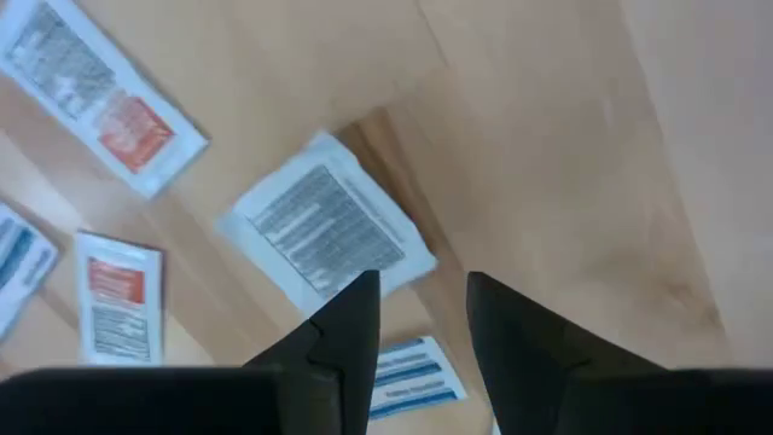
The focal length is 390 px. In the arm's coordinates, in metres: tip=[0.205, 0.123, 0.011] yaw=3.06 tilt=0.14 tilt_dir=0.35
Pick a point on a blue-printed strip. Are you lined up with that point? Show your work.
Blue-printed strip: at (414, 372)
Going straight down, the gripper lands at: (426, 255)
Error right in the picture ≈ -0.002 m
Error up in the picture ≈ -0.049 m
Picture right, in the arm's axes = (cos(yaw), sin(yaw)) = (cos(3.06), sin(3.06)) = (-0.997, 0.082)
Picture up, in the arm's axes = (-sin(yaw), cos(yaw)) = (-0.082, -0.997)
Move = error right × picture right + error up × picture up = -0.002 × (-0.997, 0.082) + (-0.049) × (-0.082, -0.997) = (0.006, 0.049) m
New position = tip + move = (0.205, 0.123) + (0.006, 0.049) = (0.211, 0.172) m
Length of the move = √(0.006² + 0.049²) = 0.049 m
Lined up (within 0.02 m)? 0.049 ≥ 0.02, so no
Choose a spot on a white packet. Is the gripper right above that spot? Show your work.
White packet: at (60, 58)
Going straight down, the gripper lands at: (426, 255)
Error right in the picture ≈ -0.107 m
Error up in the picture ≈ 0.057 m
Picture right, in the arm's axes = (cos(yaw), sin(yaw)) = (cos(3.06), sin(3.06)) = (-0.997, 0.082)
Picture up, in the arm's axes = (-sin(yaw), cos(yaw)) = (-0.082, -0.997)
Move = error right × picture right + error up × picture up = -0.107 × (-0.997, 0.082) + 0.057 × (-0.082, -0.997) = (0.102, -0.066) m
New position = tip + move = (0.205, 0.123) + (0.102, -0.066) = (0.307, 0.057) m
Length of the move = √(0.102² + (-0.066)²) = 0.121 m
Lined up (within 0.02 m)? 0.121 ≥ 0.02, so no
